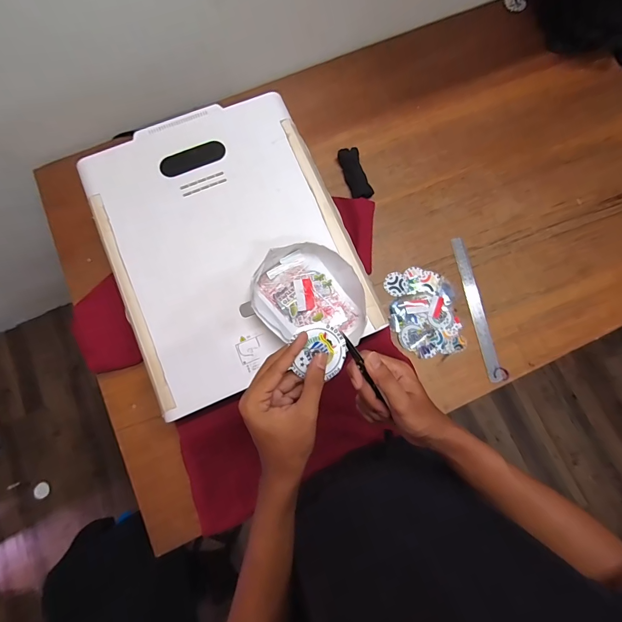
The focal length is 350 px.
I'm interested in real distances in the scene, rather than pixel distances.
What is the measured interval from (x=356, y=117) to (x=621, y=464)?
5.752 ft

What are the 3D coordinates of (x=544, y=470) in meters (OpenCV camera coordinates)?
(0.964, 0.660, 1.442)

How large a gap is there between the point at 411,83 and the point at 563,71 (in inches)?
14.84

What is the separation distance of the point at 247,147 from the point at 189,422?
515 mm

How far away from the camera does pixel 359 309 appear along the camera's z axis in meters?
0.592

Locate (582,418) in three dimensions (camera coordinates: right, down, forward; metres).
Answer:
(1.158, 0.460, 1.489)

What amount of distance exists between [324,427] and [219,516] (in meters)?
0.250

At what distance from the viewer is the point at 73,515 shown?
1.384 metres

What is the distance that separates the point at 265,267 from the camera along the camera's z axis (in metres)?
0.566

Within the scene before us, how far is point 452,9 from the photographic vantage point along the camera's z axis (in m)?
1.120

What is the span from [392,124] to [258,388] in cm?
78.8

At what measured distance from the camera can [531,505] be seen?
0.372 metres

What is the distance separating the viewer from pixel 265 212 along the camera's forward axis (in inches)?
24.64

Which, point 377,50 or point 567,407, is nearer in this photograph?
point 377,50

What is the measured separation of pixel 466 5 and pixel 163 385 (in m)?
1.399

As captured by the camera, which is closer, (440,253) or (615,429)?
(440,253)

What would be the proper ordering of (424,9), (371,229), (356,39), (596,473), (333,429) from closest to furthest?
(333,429), (371,229), (424,9), (356,39), (596,473)

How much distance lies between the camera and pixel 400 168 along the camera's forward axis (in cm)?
83.6

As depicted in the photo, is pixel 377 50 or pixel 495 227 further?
pixel 377 50

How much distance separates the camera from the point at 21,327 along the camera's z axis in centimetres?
151.7

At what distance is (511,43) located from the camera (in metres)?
0.921

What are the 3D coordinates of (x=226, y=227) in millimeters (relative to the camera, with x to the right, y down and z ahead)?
(-152, -149, 626)

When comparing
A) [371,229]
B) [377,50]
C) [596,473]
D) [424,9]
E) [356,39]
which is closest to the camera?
[371,229]
